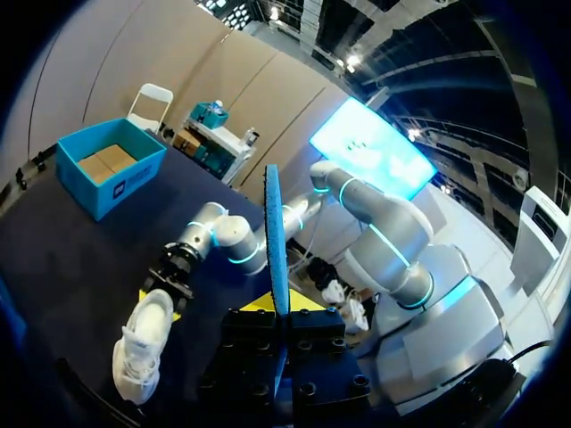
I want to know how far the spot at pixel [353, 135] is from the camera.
It's about 1478 millimetres away.
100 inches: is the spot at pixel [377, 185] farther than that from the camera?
no
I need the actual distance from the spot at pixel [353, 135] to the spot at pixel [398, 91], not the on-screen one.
About 4588 millimetres, straight-line.
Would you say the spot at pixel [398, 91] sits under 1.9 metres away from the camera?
no
